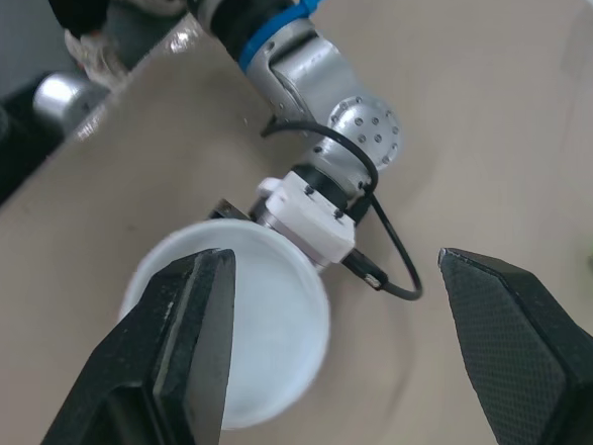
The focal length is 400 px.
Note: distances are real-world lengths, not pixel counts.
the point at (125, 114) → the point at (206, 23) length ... 9 centimetres
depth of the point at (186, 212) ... 28 centimetres
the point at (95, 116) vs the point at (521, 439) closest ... The point at (521, 439)
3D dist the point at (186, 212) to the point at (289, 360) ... 17 centimetres
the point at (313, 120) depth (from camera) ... 26 centimetres
